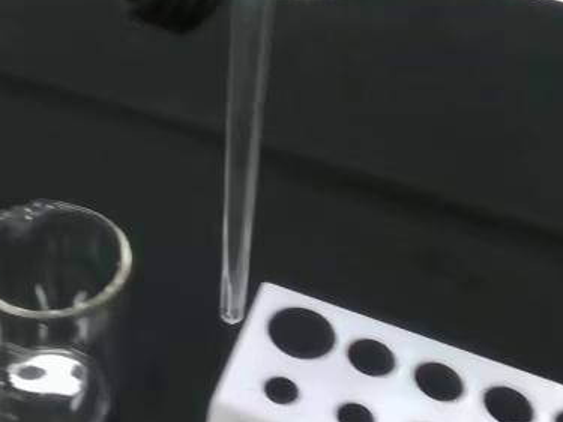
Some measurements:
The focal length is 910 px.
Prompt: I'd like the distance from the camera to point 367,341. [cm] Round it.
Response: approx. 40cm

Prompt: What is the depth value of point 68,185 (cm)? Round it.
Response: approx. 57cm

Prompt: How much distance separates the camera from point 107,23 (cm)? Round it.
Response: approx. 71cm

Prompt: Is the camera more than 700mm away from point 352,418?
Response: no

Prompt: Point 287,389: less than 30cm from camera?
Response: no

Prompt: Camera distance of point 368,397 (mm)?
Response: approx. 377mm

